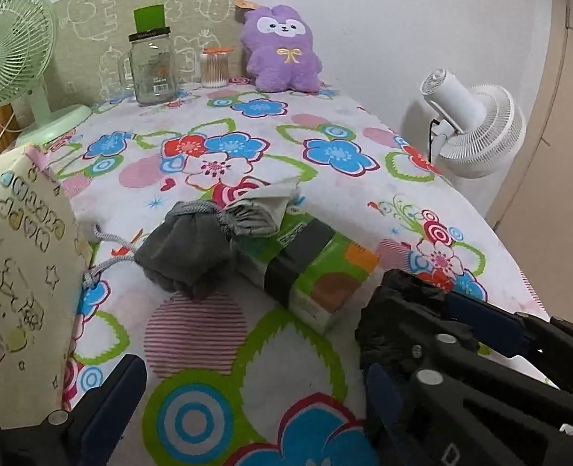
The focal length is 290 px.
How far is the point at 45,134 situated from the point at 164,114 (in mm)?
232

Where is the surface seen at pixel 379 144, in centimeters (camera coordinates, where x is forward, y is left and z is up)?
(33.8, -11.6, 11.2)

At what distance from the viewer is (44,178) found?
0.118 metres

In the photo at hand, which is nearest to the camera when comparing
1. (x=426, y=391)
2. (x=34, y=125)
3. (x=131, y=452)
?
(x=426, y=391)

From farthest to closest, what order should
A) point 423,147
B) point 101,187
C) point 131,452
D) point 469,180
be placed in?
point 469,180 → point 423,147 → point 101,187 → point 131,452

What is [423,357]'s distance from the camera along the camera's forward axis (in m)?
0.087

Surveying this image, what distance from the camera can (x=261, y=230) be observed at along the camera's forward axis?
0.481ft

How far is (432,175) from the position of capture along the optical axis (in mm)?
297

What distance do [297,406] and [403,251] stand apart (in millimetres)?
132

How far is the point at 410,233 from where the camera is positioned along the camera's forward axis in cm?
21.9

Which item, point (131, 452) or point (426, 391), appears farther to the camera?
point (131, 452)

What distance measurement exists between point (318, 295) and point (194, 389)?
7.7 centimetres

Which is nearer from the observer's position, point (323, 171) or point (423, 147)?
point (323, 171)

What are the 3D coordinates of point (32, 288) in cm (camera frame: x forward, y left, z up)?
(9.6, 11.9, -2.1)

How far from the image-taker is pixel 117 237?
0.618ft

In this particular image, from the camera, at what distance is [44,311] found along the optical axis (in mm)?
102

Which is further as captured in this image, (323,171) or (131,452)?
(323,171)

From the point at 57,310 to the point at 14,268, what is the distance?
0.040 m

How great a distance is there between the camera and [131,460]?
88mm

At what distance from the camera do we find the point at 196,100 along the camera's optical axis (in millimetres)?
441

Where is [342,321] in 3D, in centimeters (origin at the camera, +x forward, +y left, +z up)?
(15.6, -3.2, -4.9)

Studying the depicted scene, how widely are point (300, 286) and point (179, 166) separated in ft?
0.629

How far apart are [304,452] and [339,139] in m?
0.317
